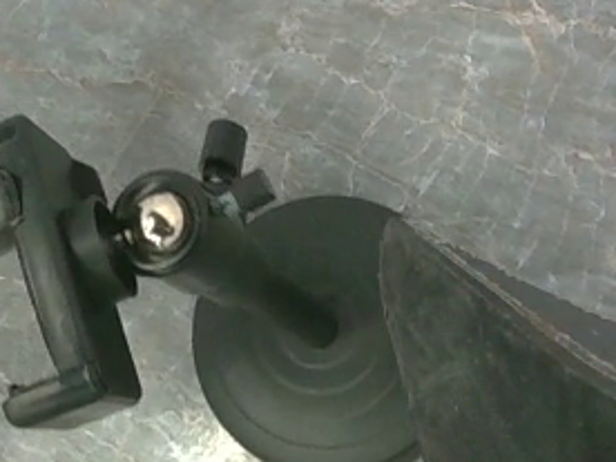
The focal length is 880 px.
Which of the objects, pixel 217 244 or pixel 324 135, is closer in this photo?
pixel 217 244

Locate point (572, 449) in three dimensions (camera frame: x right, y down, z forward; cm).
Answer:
(2.5, 2.1, 9.4)

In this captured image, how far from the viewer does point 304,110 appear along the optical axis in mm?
400

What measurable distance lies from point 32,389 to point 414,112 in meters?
0.239

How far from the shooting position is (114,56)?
43.1cm

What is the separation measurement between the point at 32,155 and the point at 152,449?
0.664 feet

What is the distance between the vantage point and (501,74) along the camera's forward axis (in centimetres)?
38.4

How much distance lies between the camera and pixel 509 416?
4.23 inches

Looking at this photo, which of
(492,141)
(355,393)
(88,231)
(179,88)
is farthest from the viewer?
(179,88)

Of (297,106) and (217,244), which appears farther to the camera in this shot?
(297,106)

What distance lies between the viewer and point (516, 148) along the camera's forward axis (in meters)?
0.376

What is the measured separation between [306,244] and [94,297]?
0.561 feet

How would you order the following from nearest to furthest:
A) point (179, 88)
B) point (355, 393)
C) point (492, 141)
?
point (355, 393) < point (492, 141) < point (179, 88)

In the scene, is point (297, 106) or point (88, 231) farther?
point (297, 106)

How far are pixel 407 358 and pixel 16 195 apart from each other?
106 mm

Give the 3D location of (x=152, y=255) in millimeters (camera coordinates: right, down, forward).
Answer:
(-37, 6, 208)

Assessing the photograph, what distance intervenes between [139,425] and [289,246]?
101 mm

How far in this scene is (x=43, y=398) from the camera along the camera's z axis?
19.1 centimetres

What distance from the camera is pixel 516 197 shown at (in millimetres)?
371

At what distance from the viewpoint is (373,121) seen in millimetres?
392

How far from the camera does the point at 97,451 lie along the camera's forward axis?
0.382 metres

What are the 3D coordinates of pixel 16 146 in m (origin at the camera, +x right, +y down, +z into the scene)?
(-0.072, -0.021, 0.208)

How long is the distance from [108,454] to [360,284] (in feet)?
0.433
